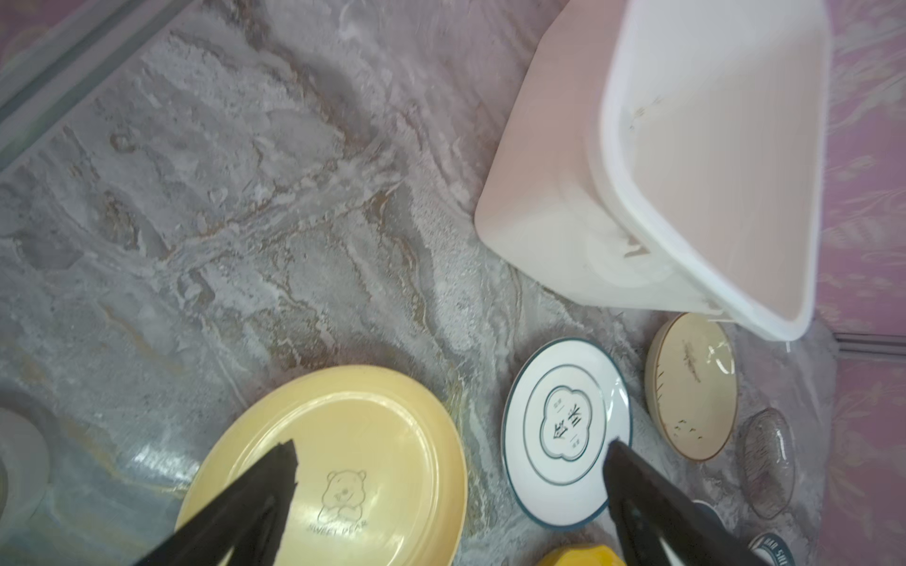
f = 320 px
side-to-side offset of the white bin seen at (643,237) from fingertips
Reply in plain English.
My estimate is 10.4 centimeters to the right.

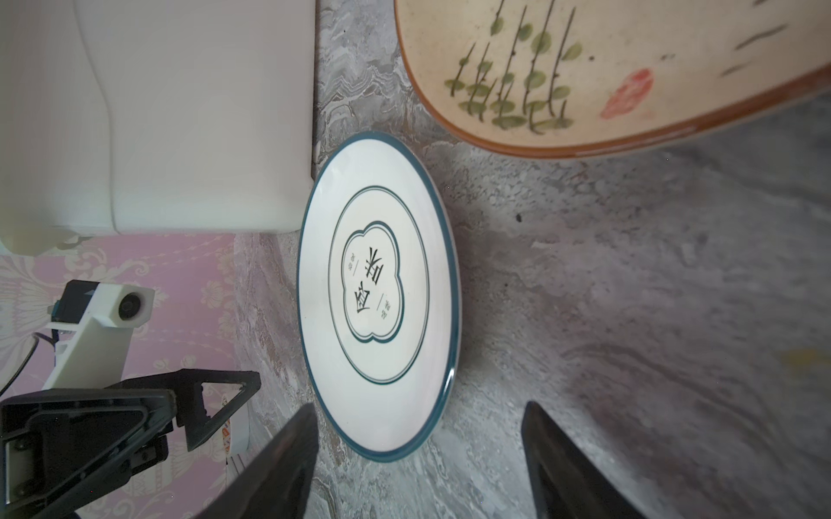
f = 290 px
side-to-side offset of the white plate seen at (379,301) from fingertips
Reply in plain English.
My estimate is 2.4 centimeters to the left.

